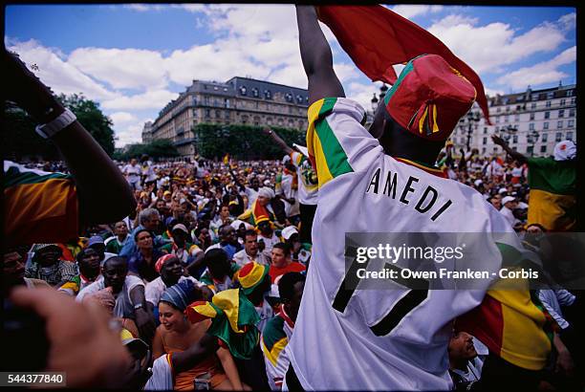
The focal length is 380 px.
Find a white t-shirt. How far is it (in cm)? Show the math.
Pixel: (369, 308)
Edges: (357, 104), (383, 388)
Span in pixels = sqrt((383 - 357)**2 + (388 - 104)**2) = 285 px
Real span ~ 59.4 cm
Distance from the camera = focal length * real span / span in pixels = 380 * 59.4 / 285 = 79.2 cm
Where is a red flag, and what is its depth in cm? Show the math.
Pixel: (389, 43)
Edges: (316, 9), (483, 85)
Span in pixels = sqrt((483 - 316)**2 + (85 - 9)**2) = 183 px
Real span ~ 54.0 cm
Distance from the camera = focal length * real span / span in pixels = 380 * 54.0 / 183 = 112.1 cm
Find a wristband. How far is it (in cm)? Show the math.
Pixel: (56, 124)
Edges: (39, 134), (75, 115)
Span in pixels = sqrt((75 - 39)**2 + (134 - 115)**2) = 41 px
Real span ~ 7.5 cm
Distance from the camera = focal length * real span / span in pixels = 380 * 7.5 / 41 = 69.5 cm
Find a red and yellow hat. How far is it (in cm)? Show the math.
Pixel: (429, 98)
Edges: (389, 114), (468, 80)
Span in pixels = sqrt((468 - 389)**2 + (114 - 80)**2) = 86 px
Real span ~ 18.7 cm
Distance from the camera = focal length * real span / span in pixels = 380 * 18.7 / 86 = 82.6 cm
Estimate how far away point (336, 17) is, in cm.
105.0
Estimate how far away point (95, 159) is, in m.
0.743
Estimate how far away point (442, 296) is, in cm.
74.6
